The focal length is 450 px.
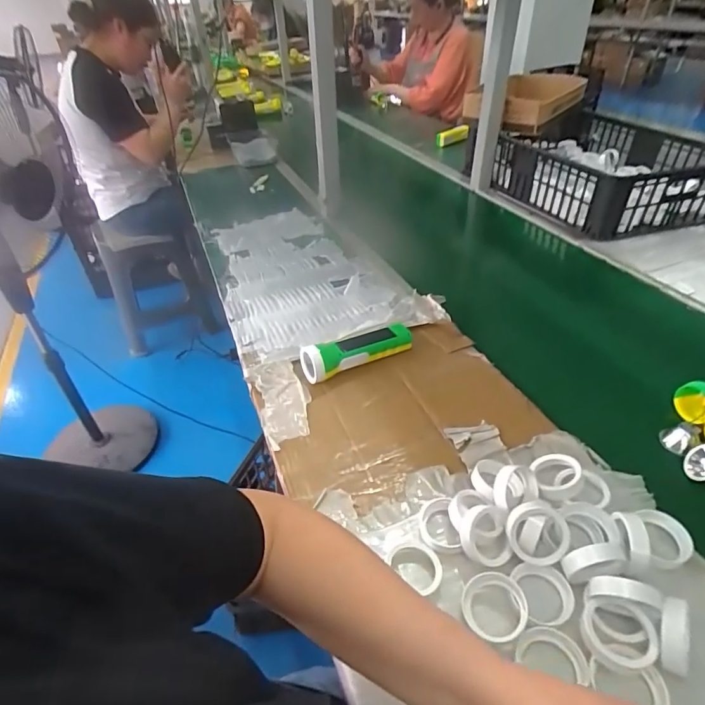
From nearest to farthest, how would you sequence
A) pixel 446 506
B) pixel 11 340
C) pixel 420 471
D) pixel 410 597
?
pixel 410 597 < pixel 446 506 < pixel 420 471 < pixel 11 340

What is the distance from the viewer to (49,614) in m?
0.17

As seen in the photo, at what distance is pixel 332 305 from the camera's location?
0.80 meters

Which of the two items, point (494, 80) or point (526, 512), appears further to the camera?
point (494, 80)

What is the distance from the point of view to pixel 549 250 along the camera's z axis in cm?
110.6

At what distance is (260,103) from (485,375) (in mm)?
2132

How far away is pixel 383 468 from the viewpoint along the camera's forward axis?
524 millimetres

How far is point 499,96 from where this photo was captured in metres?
1.11

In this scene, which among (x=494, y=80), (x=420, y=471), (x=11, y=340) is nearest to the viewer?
(x=420, y=471)

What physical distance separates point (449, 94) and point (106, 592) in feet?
7.81

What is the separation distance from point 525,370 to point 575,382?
0.11 m

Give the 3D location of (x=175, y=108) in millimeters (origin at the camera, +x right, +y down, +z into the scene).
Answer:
(-636, -877, 1615)

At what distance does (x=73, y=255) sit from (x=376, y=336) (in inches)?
82.63

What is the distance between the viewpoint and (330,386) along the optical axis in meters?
0.64

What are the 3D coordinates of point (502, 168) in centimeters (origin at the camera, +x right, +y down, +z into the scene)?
(40.3, -49.3, 121.0)

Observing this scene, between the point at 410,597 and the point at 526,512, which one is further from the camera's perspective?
the point at 526,512

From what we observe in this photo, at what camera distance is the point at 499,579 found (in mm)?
401

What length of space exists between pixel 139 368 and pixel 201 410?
33.3 cm

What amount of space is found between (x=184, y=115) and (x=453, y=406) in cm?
163.2

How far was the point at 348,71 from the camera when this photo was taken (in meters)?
2.29

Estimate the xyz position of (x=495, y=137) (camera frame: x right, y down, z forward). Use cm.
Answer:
(38.2, -57.3, 120.2)

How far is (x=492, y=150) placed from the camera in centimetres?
124.2

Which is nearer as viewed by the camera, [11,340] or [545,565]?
[545,565]
